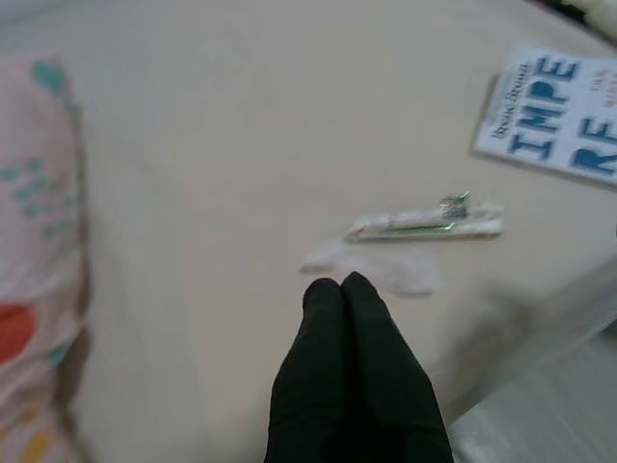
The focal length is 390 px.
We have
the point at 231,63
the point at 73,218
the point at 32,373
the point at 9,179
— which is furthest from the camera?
the point at 231,63

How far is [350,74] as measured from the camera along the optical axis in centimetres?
49.5

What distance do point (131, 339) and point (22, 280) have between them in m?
0.101

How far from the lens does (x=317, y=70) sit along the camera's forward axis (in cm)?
50.7

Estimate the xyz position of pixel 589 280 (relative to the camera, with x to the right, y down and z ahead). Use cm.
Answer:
(24.8, 4.0, 34.8)

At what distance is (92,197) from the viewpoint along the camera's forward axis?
441 millimetres

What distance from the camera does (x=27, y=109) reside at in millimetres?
391

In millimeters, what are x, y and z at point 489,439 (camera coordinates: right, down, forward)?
(290, 334, 639)

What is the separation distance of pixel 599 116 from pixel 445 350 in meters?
0.286

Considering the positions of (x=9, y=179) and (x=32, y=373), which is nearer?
(x=32, y=373)

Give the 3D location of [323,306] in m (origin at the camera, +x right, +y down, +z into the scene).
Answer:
(0.002, 0.015, 0.085)

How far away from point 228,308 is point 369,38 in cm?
40.6

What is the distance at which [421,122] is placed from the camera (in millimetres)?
437

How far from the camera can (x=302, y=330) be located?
0.264 ft

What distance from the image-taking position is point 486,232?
36.6 centimetres

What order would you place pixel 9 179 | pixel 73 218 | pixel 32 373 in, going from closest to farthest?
1. pixel 32 373
2. pixel 9 179
3. pixel 73 218

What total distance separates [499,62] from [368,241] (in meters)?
0.289

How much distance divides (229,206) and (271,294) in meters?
0.112

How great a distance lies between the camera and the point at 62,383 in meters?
0.341

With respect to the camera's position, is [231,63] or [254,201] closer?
[254,201]

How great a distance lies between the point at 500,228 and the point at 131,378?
1.182 feet

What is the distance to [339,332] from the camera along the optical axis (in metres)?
0.077

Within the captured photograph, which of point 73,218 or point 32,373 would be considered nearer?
point 32,373
